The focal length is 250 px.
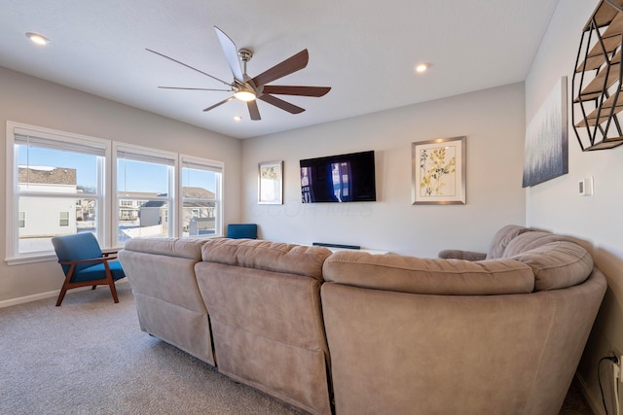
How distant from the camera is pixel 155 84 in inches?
128

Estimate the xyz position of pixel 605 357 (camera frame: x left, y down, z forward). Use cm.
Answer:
(-151, 77, 130)

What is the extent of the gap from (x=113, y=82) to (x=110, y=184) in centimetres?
145

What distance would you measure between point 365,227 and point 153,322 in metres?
3.17

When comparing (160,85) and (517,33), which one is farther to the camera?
(160,85)

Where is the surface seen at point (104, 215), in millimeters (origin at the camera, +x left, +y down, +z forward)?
(3034, 114, 3730)

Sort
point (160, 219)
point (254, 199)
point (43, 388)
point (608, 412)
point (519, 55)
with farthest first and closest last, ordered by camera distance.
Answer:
point (254, 199), point (160, 219), point (519, 55), point (43, 388), point (608, 412)

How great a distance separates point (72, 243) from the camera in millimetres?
3123

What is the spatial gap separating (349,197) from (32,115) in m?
4.38

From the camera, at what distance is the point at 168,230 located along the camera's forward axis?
15.1 ft

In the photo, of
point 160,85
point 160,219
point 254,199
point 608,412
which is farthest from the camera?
point 254,199

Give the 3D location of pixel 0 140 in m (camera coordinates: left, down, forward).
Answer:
(3.58, -0.77, 2.92)

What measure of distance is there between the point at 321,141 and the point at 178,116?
2540mm

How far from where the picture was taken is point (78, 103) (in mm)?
3486

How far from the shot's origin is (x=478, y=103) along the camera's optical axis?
11.2 ft

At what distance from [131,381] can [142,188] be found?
10.9ft

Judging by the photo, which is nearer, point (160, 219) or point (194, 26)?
point (194, 26)

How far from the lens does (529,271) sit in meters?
1.00

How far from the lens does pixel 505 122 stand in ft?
10.7

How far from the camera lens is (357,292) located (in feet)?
3.50

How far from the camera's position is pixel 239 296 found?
144 centimetres

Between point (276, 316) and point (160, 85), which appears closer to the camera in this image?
point (276, 316)

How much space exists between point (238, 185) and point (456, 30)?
15.5 feet
